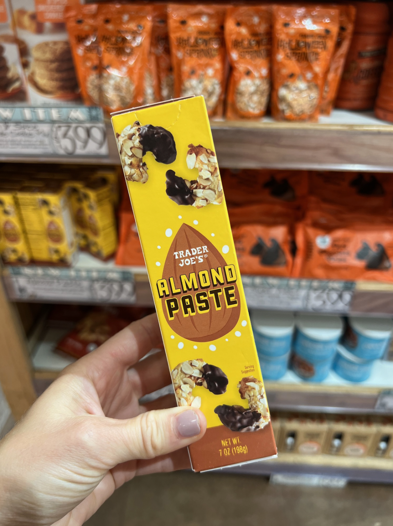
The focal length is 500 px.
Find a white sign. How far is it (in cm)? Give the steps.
Position in the image: (72, 289)
Edge pixels: (10, 285), (134, 292)
Size in pixels = √((134 − 10)² + (292 − 285)²) = 124 px
Actual size ≈ 22.4 cm
Distance from the camera = focal length × actual size / size in pixels = 500 × 22.4 / 124 = 90.3 cm
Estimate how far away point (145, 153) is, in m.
0.589
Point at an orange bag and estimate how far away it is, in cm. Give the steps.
Position in the image: (248, 60)
Edge pixels: (247, 118), (249, 6)
Size in pixels = √((249 − 247)² + (118 − 6)²) = 112 px
Actual size ≈ 17.1 cm
Distance from the camera = focal length × actual size / size in pixels = 500 × 17.1 / 112 = 76.3 cm
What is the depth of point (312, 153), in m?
0.734
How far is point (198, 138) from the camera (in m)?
0.584
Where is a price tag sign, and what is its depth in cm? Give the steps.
Position in the image: (298, 294)
Edge pixels: (244, 290), (351, 297)
Size in pixels = √((351 − 244)² + (297 − 290)²) = 107 px
Actual size ≈ 18.9 cm
Distance from the camera = focal length × actual size / size in pixels = 500 × 18.9 / 107 = 88.3 cm
